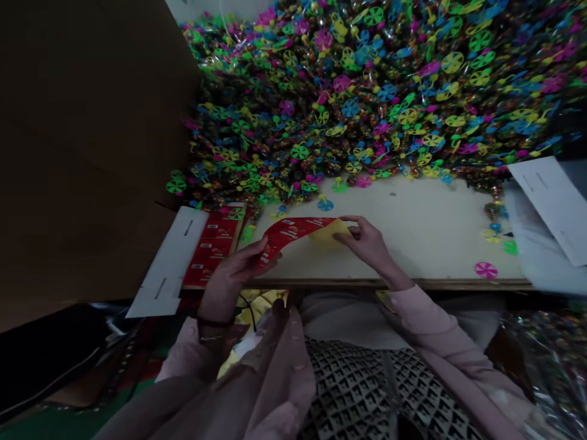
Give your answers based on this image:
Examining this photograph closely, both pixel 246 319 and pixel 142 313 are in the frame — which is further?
pixel 246 319

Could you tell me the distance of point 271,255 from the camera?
28.4 cm

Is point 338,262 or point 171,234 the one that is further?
point 171,234

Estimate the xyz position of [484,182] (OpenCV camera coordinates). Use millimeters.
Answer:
(489, -127, 458)

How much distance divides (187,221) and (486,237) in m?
0.724

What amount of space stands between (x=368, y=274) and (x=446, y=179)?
0.372 metres

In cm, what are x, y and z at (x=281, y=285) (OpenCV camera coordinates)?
(-2.4, 18.2, 41.0)

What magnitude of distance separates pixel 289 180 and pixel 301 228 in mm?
266

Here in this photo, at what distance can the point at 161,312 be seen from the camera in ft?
1.404

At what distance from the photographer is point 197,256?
48.2 centimetres

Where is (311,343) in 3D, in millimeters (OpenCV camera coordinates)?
(27, 237, 283)

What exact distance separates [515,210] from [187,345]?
30.32 inches

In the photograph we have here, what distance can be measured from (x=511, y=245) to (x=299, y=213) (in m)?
0.508

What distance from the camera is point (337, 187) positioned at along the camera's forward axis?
529 mm

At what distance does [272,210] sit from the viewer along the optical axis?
521 millimetres

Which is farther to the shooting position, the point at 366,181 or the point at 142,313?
the point at 366,181

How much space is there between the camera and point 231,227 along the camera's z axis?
50.0 cm

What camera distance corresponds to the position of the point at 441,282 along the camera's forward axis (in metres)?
0.383

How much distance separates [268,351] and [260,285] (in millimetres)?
188

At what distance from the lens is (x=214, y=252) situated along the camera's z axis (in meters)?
0.475

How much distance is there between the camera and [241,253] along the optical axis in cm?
31.9
